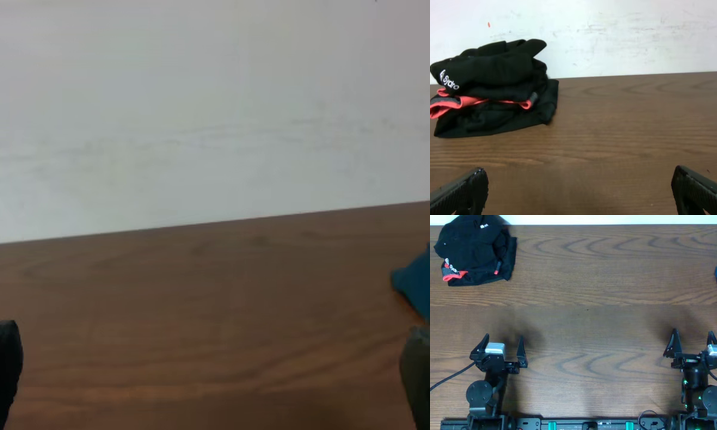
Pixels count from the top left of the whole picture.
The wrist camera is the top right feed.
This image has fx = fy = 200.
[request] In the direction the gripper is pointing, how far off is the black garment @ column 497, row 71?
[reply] approx. 26.8 cm
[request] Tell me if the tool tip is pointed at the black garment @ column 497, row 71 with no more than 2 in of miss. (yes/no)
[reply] no
